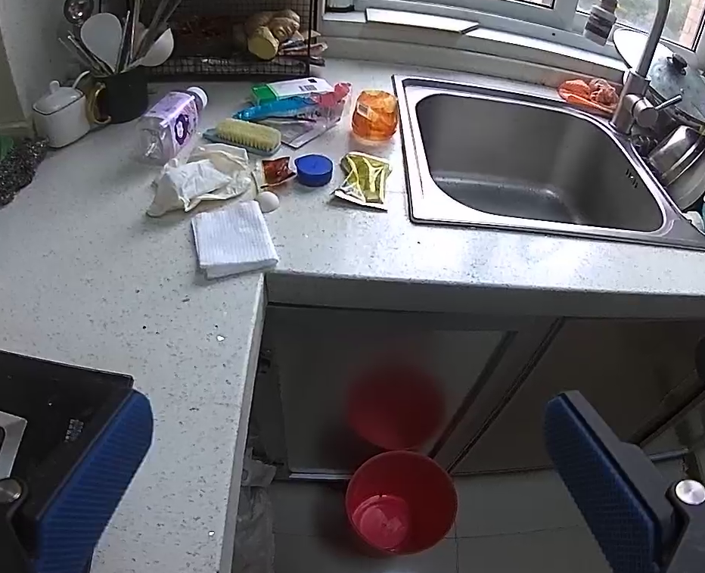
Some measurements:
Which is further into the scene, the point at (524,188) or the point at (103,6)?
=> point at (524,188)
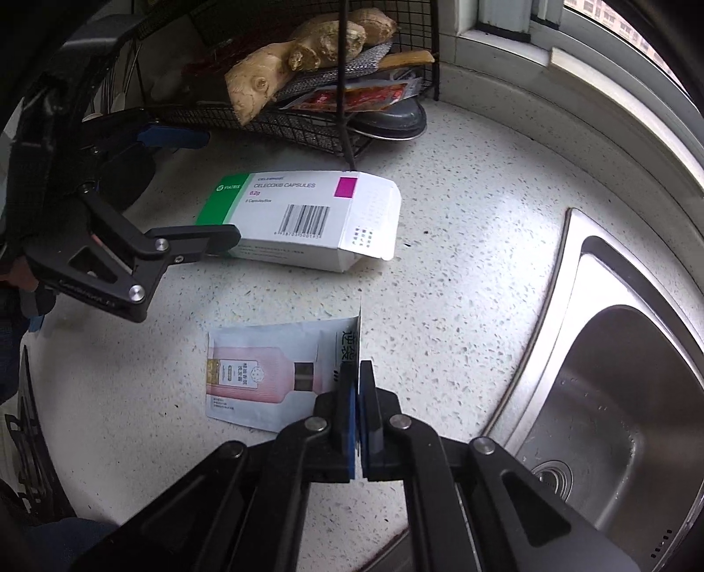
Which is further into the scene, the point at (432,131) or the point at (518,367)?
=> point at (432,131)
